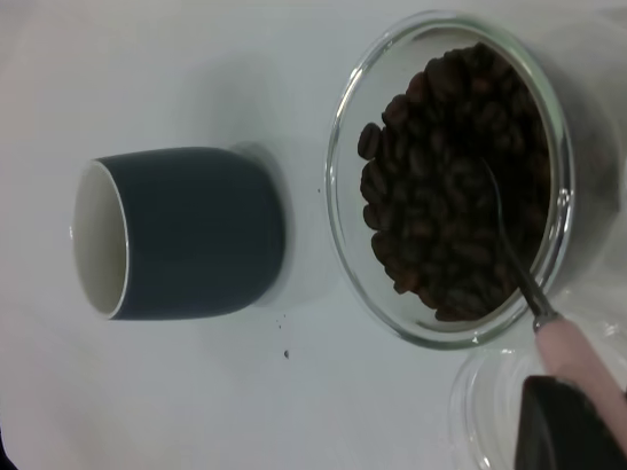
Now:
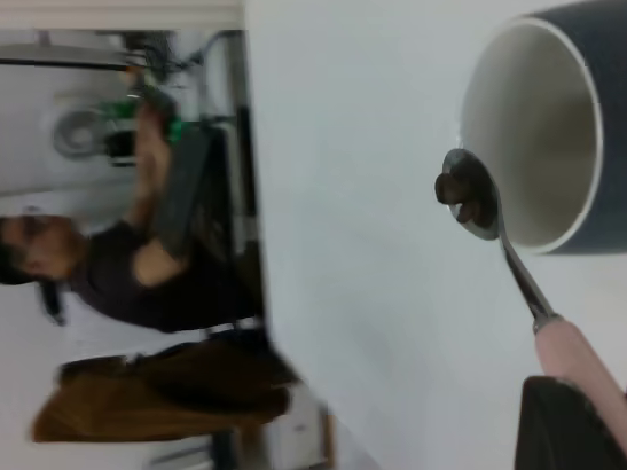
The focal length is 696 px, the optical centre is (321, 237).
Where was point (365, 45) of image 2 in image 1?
[66, 169]
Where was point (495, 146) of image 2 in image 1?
[97, 247]
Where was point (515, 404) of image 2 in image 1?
[169, 461]
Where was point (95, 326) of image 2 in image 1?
out of view
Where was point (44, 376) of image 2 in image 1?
out of view
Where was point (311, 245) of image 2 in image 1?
[30, 347]
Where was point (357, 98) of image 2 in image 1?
[62, 212]
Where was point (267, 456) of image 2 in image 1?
out of view
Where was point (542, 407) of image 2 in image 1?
on the gripper
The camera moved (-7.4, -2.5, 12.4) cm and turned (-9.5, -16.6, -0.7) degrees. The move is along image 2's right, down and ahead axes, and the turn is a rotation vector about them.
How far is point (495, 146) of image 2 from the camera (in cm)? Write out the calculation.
Same point in image 1: (97, 247)
Lens distortion: small
Without the rotation = (97, 247) rotated by (9.5, 16.6, 0.7) degrees = (306, 131)
Disparity in x = 306 - 495 = -189 px
Pixels from centre = 306 - 321 = -15 px
Depth = (focal length · move right - pixels from centre · move ahead) / disparity = (696 · (-7.4) - (-15) · 12.4) / (-189) = (-5150.4 - (-186)) / (-189) = -4964.4 / (-189) = 26.3 cm
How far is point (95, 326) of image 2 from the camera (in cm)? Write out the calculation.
Same point in image 1: out of view, so can't triangulate
Depth ≈ 266.7 cm
